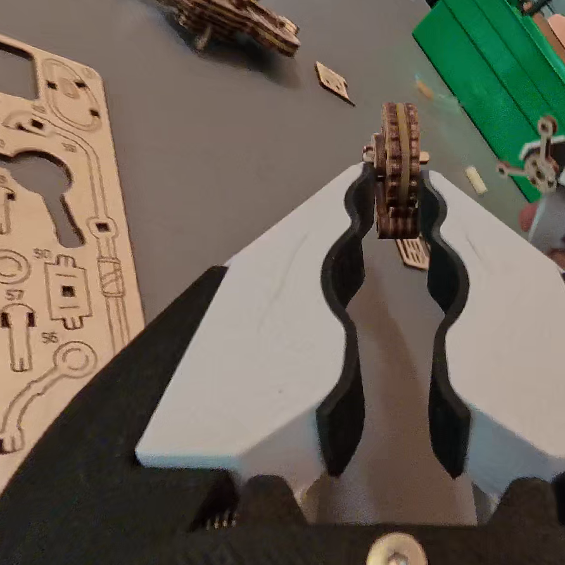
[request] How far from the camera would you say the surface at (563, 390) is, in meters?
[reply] 0.067 meters
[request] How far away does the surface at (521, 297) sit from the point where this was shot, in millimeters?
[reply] 82 millimeters
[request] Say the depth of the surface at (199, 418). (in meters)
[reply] 0.076 meters
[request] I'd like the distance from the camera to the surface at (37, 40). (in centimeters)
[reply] 19.5 centimeters
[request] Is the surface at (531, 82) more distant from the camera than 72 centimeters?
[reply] no
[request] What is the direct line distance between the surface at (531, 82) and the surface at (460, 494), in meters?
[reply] 0.421 meters
